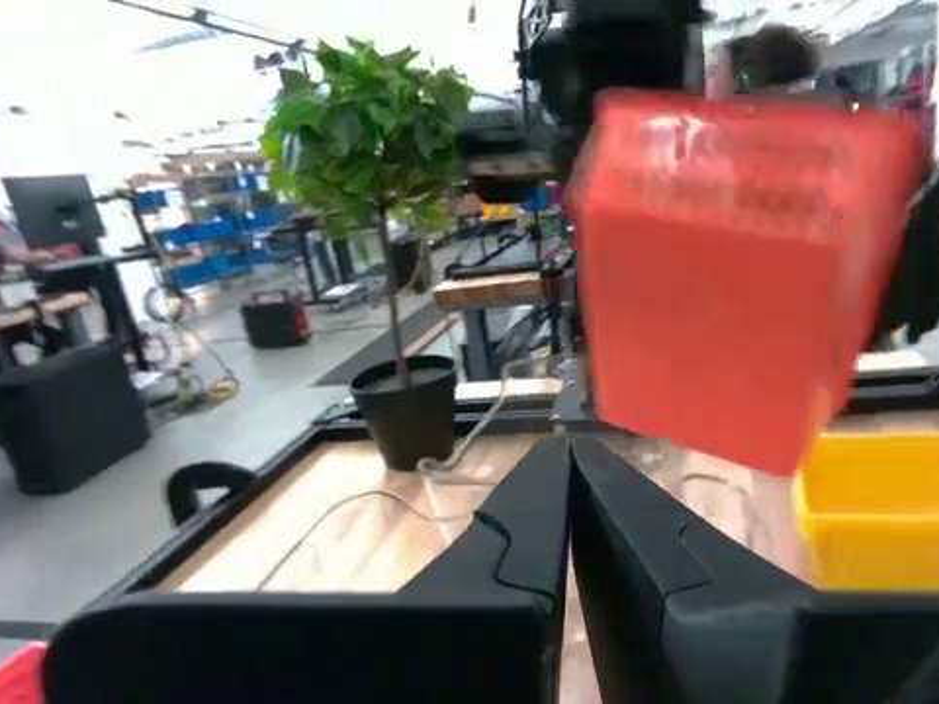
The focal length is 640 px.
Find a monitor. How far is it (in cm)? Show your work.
Location: (51, 198)
Edge pixels: (16, 214), (94, 205)
Size in the image = sqrt((94 - 16)^2 + (214 - 205)^2) = 79 px
True size ≈ 50.2 cm
Depth = focal length * true size / size in the image = 640 * 50.2 / 79 = 406.7 cm
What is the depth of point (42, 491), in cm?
330.9
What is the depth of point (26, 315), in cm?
346.8
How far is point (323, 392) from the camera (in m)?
4.14
